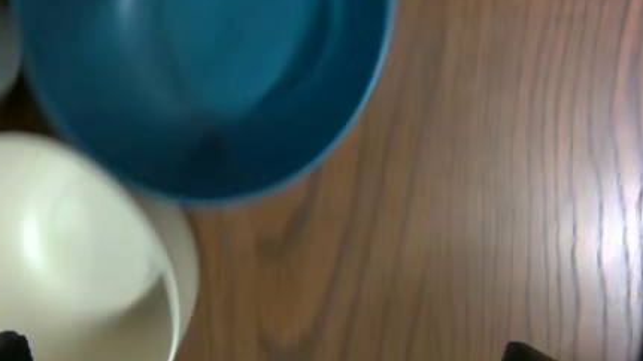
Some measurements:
The spot at pixel (121, 15) appears at a camera distance of 254 mm.
The actual distance between the spot at pixel (231, 54) and the spot at pixel (260, 281) is close to 131 mm.
The distance between the lens and the spot at pixel (378, 173) is 255 mm.
Along the camera's viewing axis, the spot at pixel (524, 133) is 237 mm out.
The estimated depth of the spot at pixel (231, 54) from the camera is 254 mm.
Looking through the camera, the spot at pixel (209, 178) is about 229 mm away.
